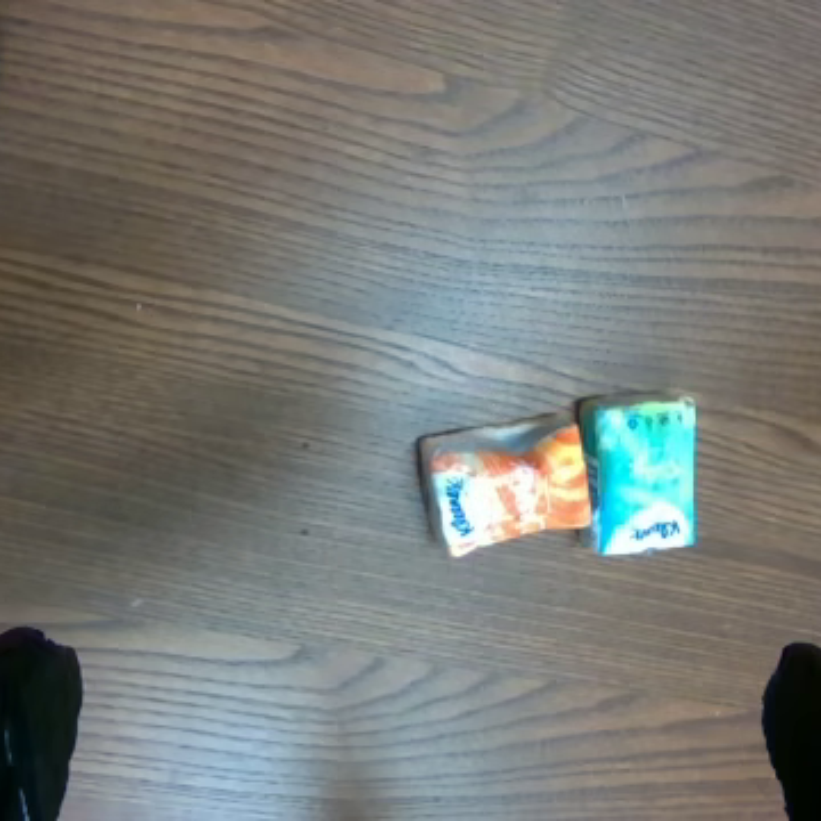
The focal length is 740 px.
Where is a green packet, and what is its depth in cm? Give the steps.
Pixel: (635, 425)
Endpoints: (636, 395), (639, 552)
Span in pixels = sqrt((639 - 636)**2 + (552 - 395)**2) = 157 px
Actual span ~ 7.6 cm
Depth = focal length * actual span / span in pixels = 740 * 7.6 / 157 = 35.8 cm
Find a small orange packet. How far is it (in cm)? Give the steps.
Pixel: (505, 470)
Endpoints: (428, 499), (585, 469)
Span in pixels = sqrt((585 - 428)**2 + (499 - 469)**2) = 160 px
Actual span ~ 7.5 cm
Depth = focal length * actual span / span in pixels = 740 * 7.5 / 160 = 34.7 cm
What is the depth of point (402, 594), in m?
0.374
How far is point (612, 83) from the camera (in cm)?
35.7
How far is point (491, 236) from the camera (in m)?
0.357
